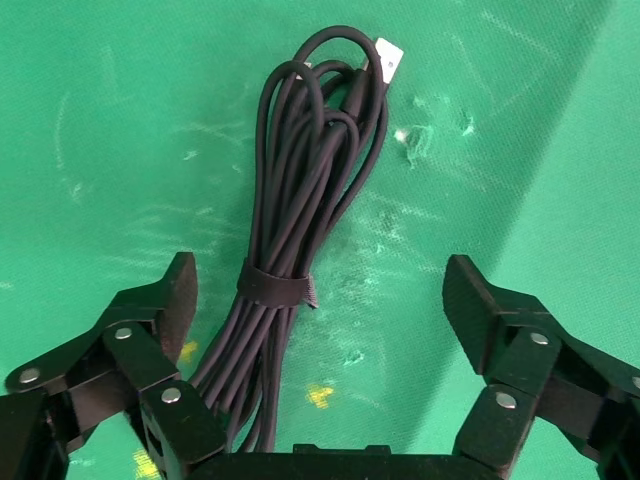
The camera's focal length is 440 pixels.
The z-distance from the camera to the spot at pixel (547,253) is 18.5 cm.
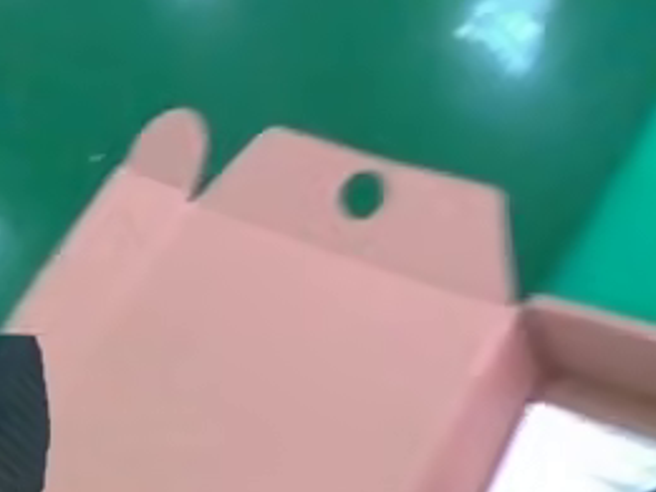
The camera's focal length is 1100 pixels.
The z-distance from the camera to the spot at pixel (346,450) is 45.6 cm.
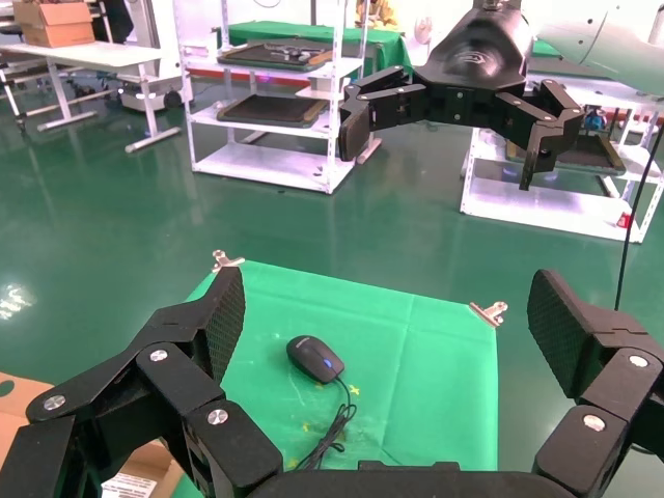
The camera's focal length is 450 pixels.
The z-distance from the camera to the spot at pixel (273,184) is 289.0 cm.
